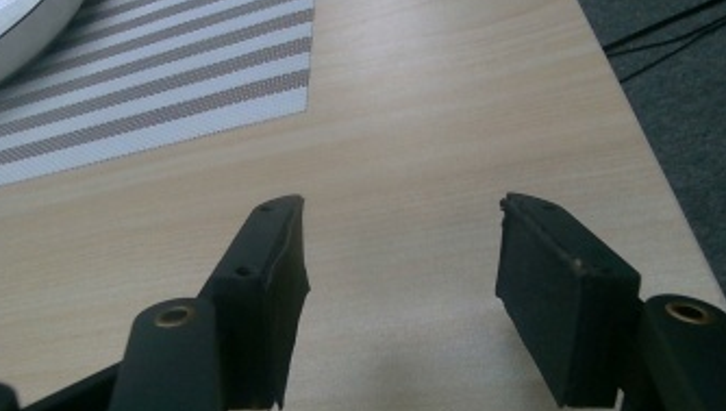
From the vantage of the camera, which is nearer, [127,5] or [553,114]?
[553,114]

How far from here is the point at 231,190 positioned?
0.183 meters

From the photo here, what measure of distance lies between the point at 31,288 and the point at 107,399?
0.156 metres

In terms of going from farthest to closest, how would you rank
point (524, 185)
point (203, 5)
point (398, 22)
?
point (203, 5) → point (398, 22) → point (524, 185)

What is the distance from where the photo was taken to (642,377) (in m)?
0.067

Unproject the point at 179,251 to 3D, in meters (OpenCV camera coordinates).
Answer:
(-0.068, 0.017, 0.174)

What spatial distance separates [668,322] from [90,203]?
21.4 centimetres

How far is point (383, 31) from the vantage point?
0.208 m

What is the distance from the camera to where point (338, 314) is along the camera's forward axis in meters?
0.142

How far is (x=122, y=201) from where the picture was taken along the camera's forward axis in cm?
19.9

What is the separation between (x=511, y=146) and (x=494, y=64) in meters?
0.041

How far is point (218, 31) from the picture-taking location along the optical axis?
24.9 cm

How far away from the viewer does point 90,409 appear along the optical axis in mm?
64

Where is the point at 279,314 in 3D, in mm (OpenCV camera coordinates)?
(-14, 18, 78)

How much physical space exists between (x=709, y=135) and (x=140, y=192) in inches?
37.34

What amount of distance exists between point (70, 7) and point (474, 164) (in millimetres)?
269

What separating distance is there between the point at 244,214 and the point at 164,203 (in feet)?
0.133

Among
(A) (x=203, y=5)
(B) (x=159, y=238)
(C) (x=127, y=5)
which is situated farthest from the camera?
(C) (x=127, y=5)

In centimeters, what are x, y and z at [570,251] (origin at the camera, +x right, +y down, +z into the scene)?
(3.3, 0.7, 7.5)

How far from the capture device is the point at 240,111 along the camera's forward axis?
20.7cm

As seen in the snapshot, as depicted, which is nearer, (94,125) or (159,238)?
(159,238)

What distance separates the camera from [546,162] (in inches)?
5.83

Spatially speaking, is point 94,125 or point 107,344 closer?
point 107,344
